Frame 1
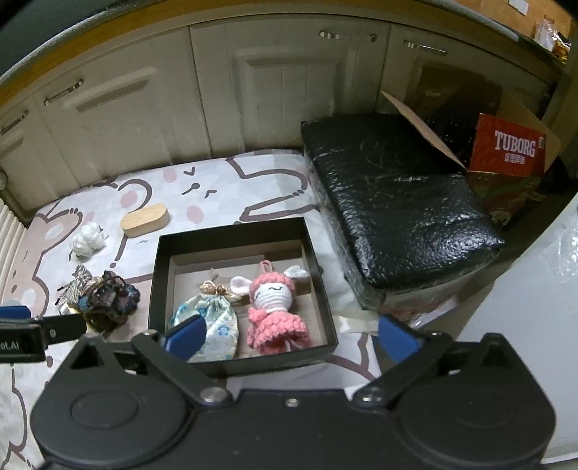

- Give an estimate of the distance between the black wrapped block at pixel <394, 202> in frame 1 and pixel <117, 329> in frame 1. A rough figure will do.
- 43 centimeters
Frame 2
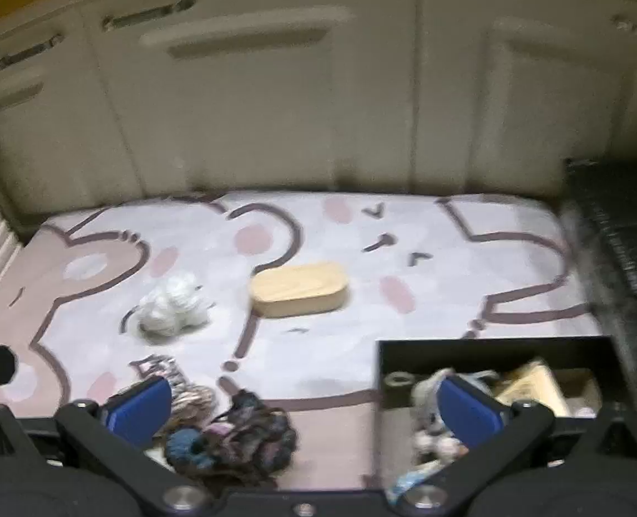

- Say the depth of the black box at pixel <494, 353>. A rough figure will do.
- 28 centimeters
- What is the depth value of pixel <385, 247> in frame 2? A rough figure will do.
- 44 centimeters
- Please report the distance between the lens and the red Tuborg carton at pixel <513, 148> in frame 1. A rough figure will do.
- 35 centimeters
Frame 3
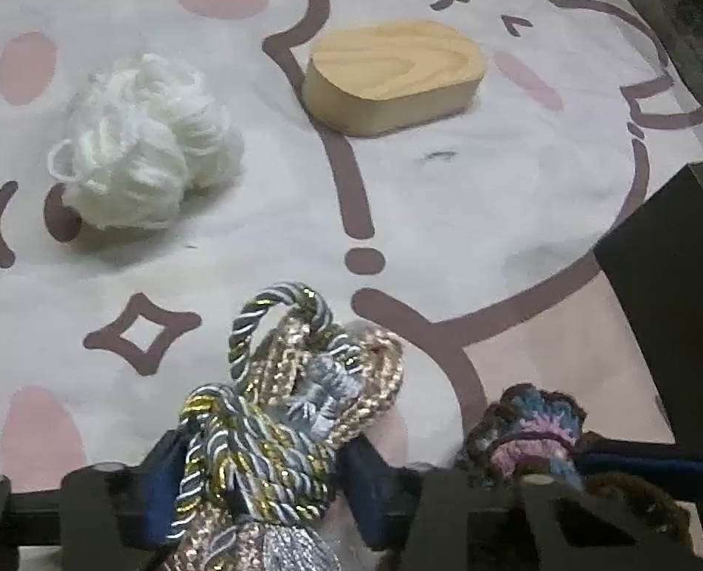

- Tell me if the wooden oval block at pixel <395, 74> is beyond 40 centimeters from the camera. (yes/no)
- No
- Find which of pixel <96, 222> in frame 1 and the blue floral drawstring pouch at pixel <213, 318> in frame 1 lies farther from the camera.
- Pixel <96, 222> in frame 1
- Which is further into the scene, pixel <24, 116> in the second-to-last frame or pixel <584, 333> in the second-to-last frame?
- Pixel <24, 116> in the second-to-last frame
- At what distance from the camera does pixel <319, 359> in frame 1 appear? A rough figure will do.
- 28 centimeters
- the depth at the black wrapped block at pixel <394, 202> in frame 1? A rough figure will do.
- 35 centimeters
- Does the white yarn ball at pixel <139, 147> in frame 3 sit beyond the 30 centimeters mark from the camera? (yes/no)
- No
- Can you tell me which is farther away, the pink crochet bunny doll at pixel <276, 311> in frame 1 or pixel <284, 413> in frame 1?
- The pink crochet bunny doll at pixel <276, 311> in frame 1
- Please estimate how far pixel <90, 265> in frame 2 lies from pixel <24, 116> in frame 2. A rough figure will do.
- 23 centimeters
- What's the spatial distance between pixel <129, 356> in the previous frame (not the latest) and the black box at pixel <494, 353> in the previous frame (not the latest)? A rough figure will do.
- 32 centimeters
